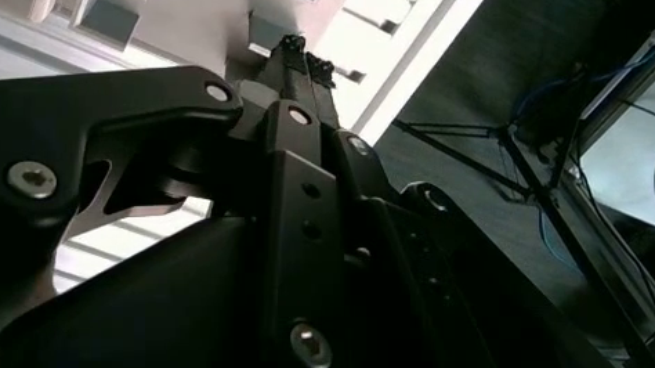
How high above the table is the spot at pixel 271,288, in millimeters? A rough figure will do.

267

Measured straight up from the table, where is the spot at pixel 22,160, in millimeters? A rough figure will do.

255

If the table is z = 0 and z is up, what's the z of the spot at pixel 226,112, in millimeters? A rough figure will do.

221

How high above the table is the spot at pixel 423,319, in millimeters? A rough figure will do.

265

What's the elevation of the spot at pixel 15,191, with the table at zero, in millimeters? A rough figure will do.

261

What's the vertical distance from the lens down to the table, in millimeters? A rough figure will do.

313

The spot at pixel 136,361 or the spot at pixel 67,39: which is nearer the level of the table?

spot at pixel 67,39

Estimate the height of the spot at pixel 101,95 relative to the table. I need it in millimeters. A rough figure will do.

232

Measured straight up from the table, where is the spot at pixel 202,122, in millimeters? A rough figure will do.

225

